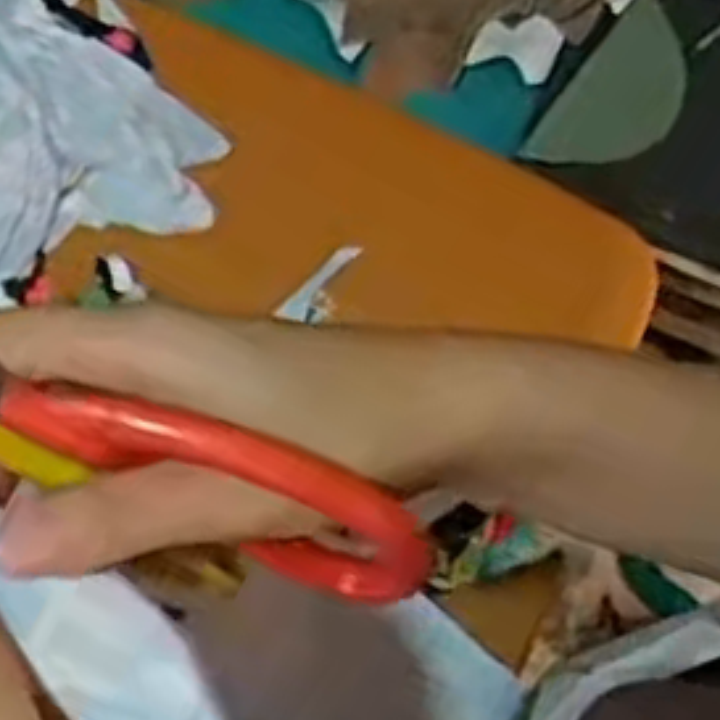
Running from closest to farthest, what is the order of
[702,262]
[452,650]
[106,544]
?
[106,544] < [452,650] < [702,262]

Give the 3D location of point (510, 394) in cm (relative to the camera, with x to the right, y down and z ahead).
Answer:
(3.4, 0.8, 36.8)

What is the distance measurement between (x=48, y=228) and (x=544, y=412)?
0.325m

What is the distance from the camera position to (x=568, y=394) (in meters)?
0.372

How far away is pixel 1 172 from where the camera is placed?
0.632 metres

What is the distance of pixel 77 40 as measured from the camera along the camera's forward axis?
2.191 ft

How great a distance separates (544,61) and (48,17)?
0.254 meters

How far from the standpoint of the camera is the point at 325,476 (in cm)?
33.7

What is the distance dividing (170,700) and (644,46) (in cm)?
52.4

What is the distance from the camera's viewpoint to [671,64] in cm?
77.5

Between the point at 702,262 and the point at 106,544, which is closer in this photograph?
the point at 106,544

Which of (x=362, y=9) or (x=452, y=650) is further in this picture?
(x=362, y=9)

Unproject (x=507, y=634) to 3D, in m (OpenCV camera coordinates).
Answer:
(0.053, 0.100, 0.588)

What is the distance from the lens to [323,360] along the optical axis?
361 millimetres

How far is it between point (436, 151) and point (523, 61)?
0.438 ft

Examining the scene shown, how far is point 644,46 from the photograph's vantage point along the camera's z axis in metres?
0.778

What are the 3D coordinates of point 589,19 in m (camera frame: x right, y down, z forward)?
(0.114, -0.170, 0.785)

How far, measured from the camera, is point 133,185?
652 mm

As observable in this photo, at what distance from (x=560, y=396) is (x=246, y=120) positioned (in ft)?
1.089

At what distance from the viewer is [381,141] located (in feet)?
2.201

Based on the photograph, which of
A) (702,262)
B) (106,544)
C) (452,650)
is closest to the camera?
(106,544)

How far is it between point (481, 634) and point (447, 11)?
35.1 centimetres
